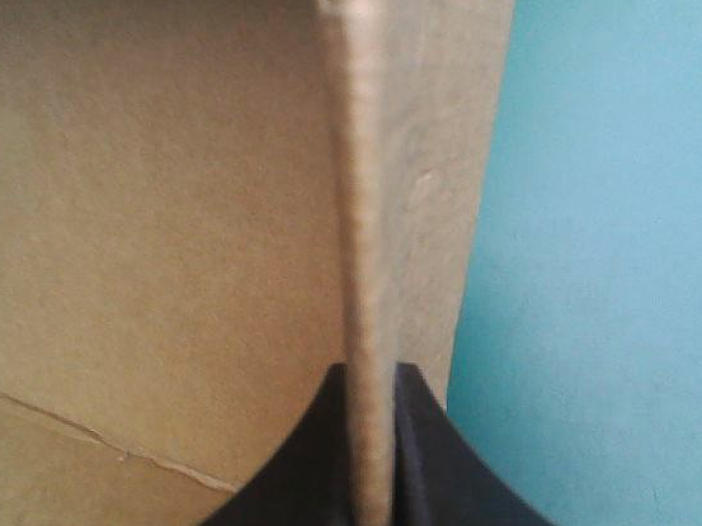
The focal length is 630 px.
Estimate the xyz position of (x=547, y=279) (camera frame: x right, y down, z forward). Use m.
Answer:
(0.112, 0.009, 0.356)

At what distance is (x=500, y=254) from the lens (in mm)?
366

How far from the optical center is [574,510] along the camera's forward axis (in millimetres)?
324

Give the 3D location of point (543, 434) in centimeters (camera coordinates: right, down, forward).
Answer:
(10.3, 9.1, 33.6)

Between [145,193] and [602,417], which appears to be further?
[602,417]

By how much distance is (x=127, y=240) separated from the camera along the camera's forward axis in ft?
0.692

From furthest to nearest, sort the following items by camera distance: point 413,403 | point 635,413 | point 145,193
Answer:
point 635,413, point 145,193, point 413,403

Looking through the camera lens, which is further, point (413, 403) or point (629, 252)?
point (629, 252)

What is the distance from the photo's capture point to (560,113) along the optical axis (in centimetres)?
38.1

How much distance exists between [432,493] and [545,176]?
0.324 meters

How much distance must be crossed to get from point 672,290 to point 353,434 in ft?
0.993

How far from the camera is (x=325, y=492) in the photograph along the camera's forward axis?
0.077m

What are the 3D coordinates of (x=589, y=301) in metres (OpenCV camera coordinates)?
(0.133, 0.021, 0.348)

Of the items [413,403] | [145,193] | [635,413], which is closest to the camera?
[413,403]

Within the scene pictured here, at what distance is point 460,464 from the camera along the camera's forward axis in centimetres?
8.5

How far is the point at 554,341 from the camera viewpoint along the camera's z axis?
1.138 feet

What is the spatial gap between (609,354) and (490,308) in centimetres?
6.7

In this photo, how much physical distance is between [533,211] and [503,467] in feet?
0.478

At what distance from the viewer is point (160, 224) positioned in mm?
204

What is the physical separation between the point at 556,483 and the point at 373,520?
27.0 cm

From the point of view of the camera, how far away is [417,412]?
98mm

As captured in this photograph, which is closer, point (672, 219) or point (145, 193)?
point (145, 193)
